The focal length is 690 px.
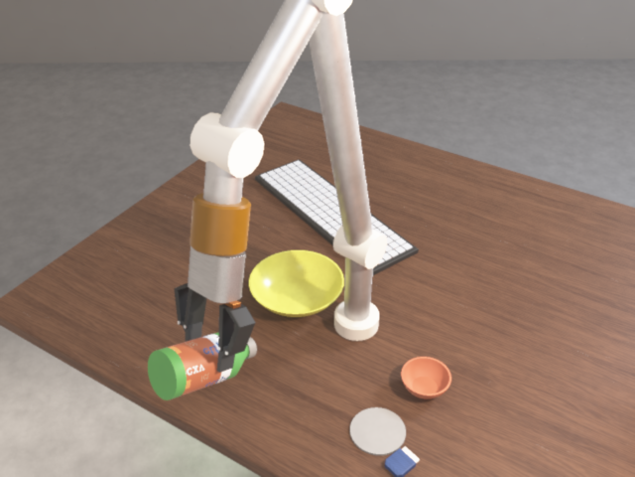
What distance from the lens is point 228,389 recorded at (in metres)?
1.17

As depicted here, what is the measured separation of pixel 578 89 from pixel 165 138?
222.2 cm

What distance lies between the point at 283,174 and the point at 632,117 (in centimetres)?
256.0

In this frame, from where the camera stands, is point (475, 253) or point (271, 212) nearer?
point (475, 253)

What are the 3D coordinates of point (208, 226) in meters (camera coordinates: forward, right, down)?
(0.856, -0.134, -0.015)

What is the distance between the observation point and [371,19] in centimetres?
391.9

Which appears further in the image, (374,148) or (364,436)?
(374,148)

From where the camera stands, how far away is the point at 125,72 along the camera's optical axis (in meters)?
3.96

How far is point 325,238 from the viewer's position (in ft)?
4.86

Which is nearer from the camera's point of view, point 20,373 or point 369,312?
point 369,312

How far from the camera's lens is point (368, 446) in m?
1.08

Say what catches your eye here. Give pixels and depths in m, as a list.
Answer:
- bottle (191,366): 0.893 m
- bowl (426,377): 1.186 m

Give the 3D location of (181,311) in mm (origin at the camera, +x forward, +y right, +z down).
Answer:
(961, -189, 101)

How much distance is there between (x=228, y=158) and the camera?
0.82 meters

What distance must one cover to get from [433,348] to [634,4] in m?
3.42

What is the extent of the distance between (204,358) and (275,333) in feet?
1.21

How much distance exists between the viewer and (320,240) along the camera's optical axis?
1.49 m

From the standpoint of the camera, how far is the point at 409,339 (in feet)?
4.13
